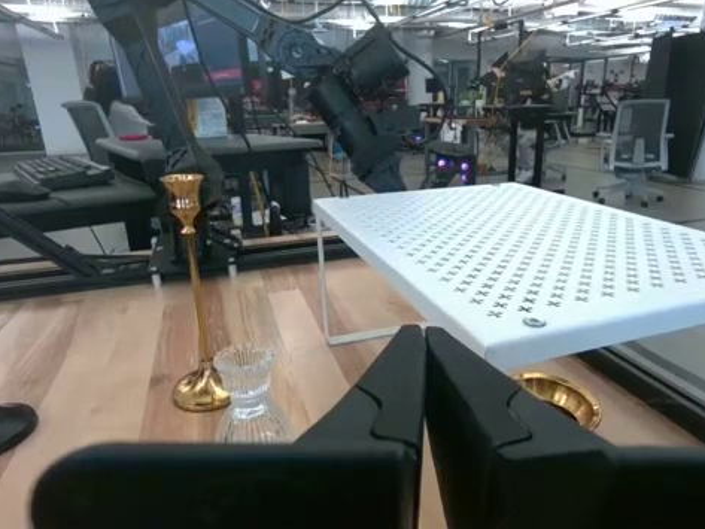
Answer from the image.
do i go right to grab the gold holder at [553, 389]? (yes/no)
Yes

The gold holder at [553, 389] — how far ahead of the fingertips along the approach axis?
Close to 0.251 metres.

